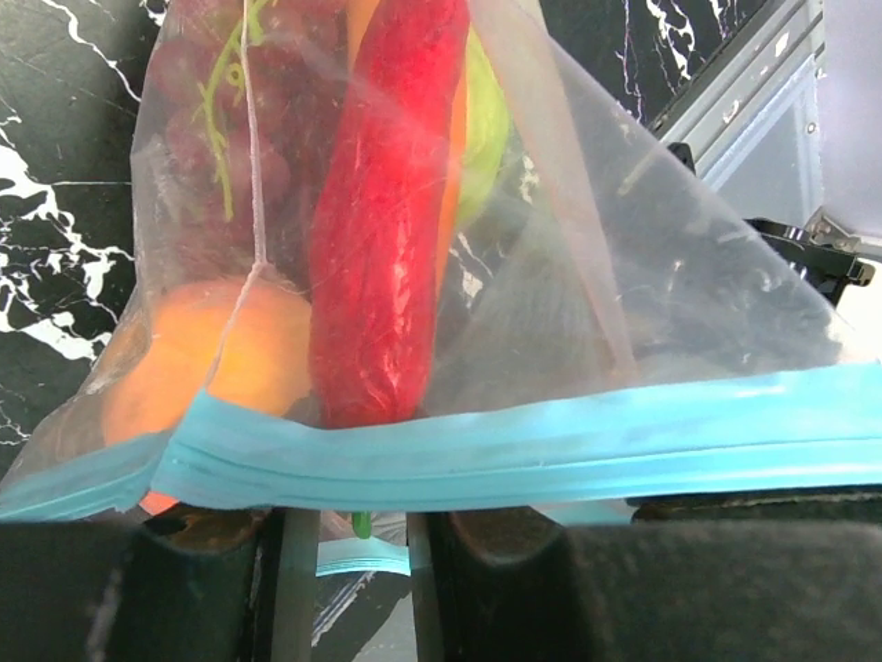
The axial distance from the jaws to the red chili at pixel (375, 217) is 2.1cm.
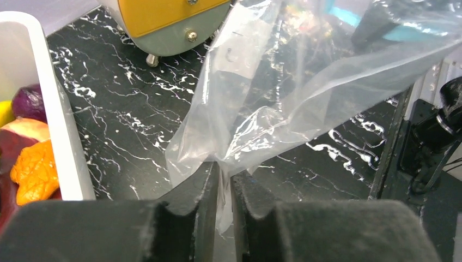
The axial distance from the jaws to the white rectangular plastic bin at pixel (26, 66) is 22.1cm.
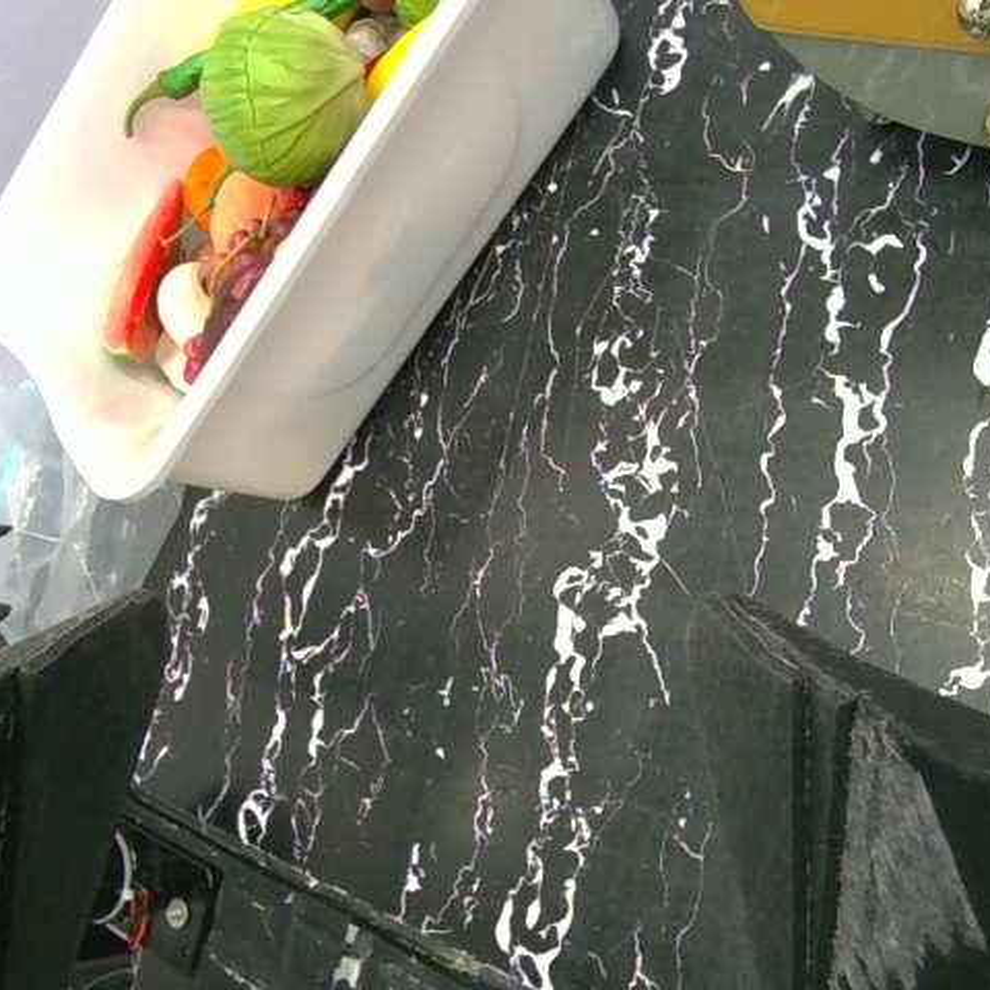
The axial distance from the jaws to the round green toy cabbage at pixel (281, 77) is 40.7cm.
